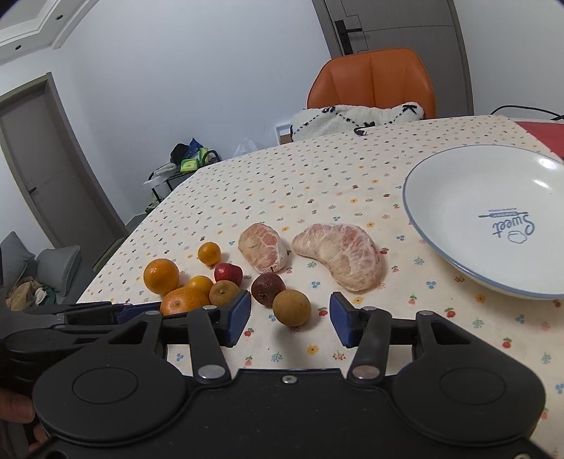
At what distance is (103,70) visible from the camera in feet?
5.04

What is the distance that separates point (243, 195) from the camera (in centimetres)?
37.9

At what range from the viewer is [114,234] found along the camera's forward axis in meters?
2.37

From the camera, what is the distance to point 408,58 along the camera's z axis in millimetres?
649

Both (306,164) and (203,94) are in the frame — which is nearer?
(306,164)

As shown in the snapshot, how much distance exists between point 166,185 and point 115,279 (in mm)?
1923

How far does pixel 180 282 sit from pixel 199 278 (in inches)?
2.33

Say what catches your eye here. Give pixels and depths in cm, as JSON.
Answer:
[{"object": "white plate", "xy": [440, 211], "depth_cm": 20.1}, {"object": "dark red fruit", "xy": [267, 289], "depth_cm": 18.6}, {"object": "brown round fruit", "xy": [292, 307], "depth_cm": 16.6}]

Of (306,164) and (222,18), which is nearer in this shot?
(306,164)

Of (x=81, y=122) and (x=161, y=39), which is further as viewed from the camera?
(x=81, y=122)

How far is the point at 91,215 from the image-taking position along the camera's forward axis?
2118mm

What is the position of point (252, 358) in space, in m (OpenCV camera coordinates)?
(-0.025, 0.084, 0.162)

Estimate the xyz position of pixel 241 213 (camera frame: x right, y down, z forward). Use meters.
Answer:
(-0.061, -0.025, 0.335)

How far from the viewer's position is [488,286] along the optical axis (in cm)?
11.5

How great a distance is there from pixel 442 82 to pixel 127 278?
1.80 metres

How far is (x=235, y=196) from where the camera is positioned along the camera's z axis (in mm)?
388

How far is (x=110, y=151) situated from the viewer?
6.740 feet

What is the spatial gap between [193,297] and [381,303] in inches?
5.26
